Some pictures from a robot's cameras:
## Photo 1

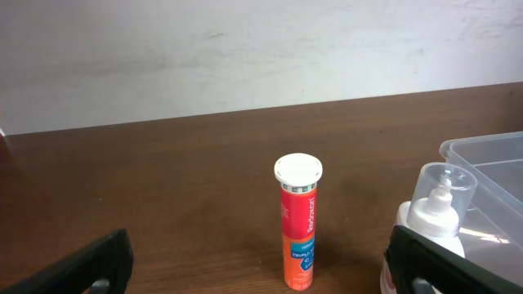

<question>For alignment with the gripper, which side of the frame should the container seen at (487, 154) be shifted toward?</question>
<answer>Left</answer>
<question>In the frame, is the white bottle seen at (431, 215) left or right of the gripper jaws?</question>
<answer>Right</answer>
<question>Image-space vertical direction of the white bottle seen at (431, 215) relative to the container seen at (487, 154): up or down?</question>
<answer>Down</answer>
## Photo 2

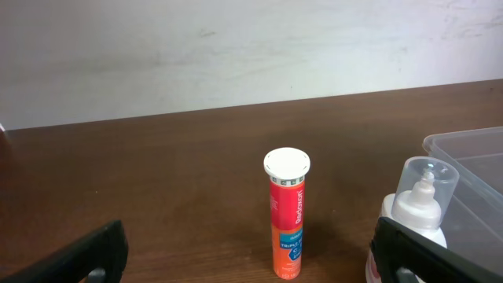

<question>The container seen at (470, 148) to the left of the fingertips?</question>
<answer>No</answer>
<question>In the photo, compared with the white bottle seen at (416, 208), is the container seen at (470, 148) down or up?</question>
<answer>Up</answer>
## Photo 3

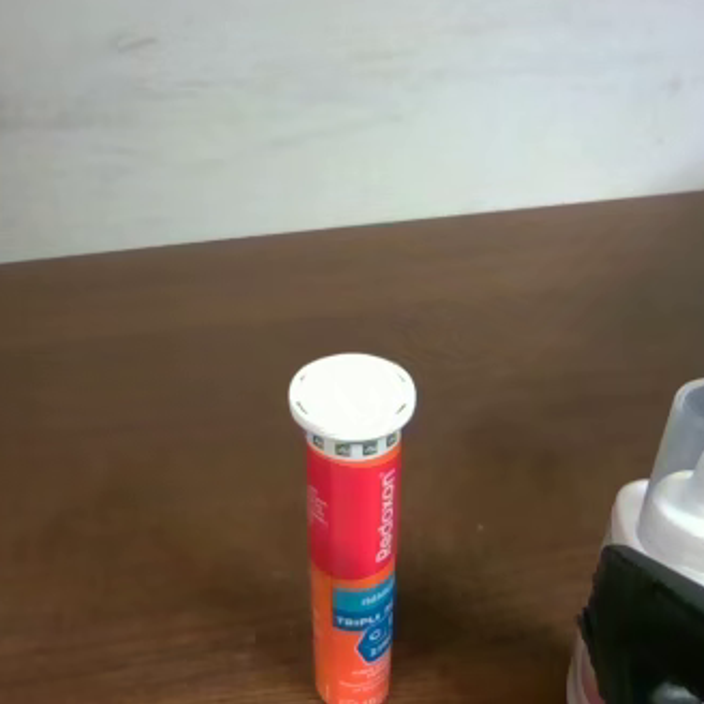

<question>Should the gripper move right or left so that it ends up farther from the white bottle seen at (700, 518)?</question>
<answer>Left</answer>
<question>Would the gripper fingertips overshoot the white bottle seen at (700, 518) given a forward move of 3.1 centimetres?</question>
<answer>No</answer>
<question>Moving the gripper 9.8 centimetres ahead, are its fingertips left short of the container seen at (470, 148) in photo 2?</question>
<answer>Yes</answer>
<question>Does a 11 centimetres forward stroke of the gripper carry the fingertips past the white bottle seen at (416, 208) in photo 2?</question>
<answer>Yes</answer>
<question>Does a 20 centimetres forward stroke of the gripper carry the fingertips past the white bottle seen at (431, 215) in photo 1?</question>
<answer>Yes</answer>
